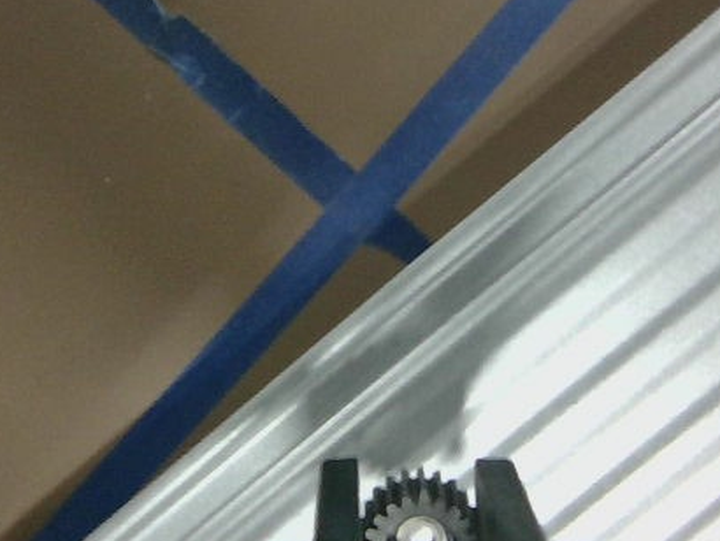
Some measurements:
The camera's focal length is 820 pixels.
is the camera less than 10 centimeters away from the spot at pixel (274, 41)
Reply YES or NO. NO
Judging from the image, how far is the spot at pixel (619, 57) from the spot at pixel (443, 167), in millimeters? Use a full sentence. Measured point to point, the spot at pixel (619, 57) and the spot at pixel (443, 167) are 43 millimeters apart.
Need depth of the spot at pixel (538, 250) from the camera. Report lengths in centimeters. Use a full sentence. The z-distance from the camera to the spot at pixel (538, 250) is 17.0 centimeters.
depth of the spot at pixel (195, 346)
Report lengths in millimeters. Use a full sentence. The depth of the spot at pixel (195, 346) is 172 millimeters.
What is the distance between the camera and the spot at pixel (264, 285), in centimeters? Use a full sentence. Along the camera's viewing axis, the spot at pixel (264, 285) is 17.1 centimeters out.
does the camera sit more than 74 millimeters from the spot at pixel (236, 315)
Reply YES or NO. YES
